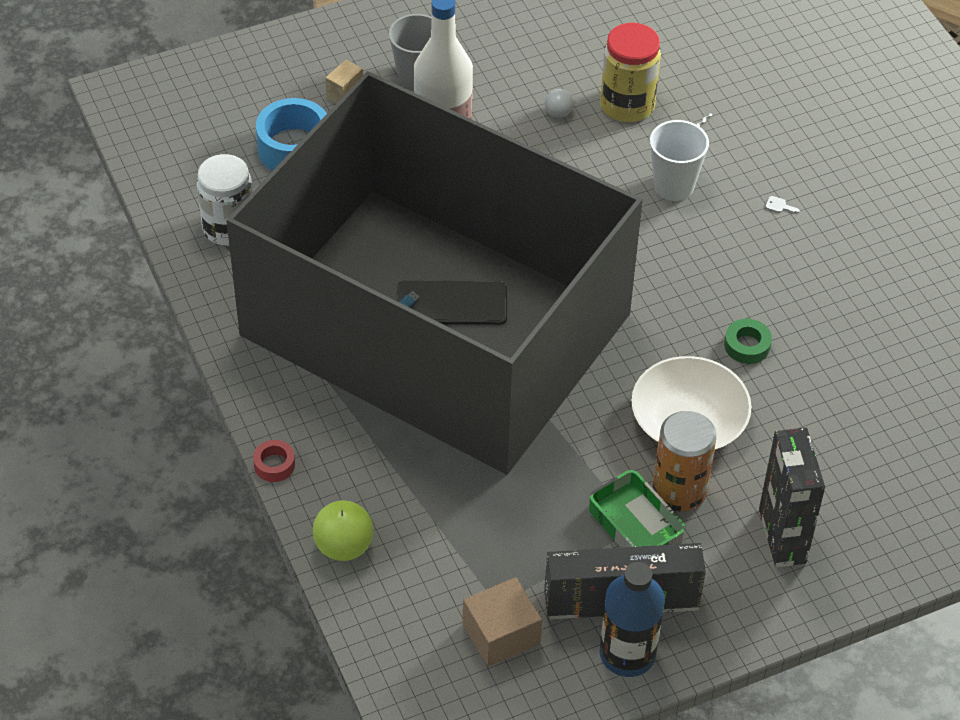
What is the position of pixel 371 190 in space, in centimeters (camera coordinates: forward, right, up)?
(292.4, -14.5, 22.7)

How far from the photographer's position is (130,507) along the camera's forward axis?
354.9 cm

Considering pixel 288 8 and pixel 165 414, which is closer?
pixel 165 414

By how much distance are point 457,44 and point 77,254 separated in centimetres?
131.4

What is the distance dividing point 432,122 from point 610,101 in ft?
1.13

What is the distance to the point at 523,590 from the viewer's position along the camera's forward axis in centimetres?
248.6

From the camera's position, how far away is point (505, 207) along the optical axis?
279.0cm

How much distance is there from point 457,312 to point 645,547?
0.46 metres

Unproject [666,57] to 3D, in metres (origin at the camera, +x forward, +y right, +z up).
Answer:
(3.100, 0.264, 0.429)

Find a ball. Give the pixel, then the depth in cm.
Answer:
(559, 103), 299.3 cm

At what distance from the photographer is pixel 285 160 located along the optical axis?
2.67 meters

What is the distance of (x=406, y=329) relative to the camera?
2.55 meters

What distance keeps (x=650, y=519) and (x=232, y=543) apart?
1086 millimetres

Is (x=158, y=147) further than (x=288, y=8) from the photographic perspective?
No

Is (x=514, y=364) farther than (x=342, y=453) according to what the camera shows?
No

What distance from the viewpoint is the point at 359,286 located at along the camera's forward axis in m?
2.54

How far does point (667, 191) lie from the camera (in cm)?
291.6

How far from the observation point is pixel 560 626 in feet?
8.27
